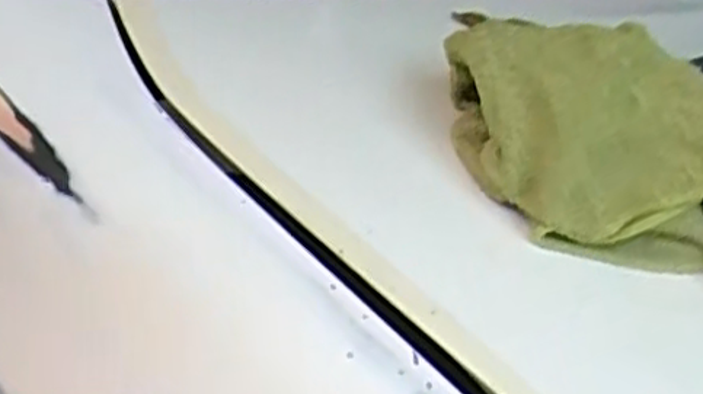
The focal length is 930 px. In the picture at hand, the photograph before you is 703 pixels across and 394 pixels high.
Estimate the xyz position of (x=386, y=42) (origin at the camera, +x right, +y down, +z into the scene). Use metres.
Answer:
(0.019, -0.084, 0.515)

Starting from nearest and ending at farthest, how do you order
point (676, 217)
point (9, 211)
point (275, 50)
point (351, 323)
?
point (351, 323) → point (676, 217) → point (9, 211) → point (275, 50)

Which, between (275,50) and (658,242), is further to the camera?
(275,50)

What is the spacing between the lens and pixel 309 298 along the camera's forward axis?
1.023 ft

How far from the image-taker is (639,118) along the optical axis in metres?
0.345

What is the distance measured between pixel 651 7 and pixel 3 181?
14.81 inches

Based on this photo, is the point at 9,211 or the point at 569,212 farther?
the point at 9,211

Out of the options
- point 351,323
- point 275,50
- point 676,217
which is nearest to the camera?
point 351,323

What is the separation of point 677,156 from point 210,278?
0.172m

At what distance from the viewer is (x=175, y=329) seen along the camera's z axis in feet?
1.060

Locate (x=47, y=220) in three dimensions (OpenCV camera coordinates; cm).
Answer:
(-12.1, 0.9, 36.2)

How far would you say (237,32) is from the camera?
1.559ft

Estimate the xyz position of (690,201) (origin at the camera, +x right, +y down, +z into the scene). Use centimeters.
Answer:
(11.9, 0.2, 33.5)

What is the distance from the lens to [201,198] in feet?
1.136

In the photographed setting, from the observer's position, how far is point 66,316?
34.5 cm

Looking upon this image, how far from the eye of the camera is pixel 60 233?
1.170ft

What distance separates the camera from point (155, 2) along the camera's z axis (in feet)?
1.454

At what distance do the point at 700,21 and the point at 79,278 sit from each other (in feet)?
1.347

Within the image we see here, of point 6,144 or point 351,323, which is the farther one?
point 6,144

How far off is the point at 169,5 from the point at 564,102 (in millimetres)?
203

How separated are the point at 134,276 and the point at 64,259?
3.4cm

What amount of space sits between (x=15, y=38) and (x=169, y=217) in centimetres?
16.5

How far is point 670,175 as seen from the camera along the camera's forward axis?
1.105ft
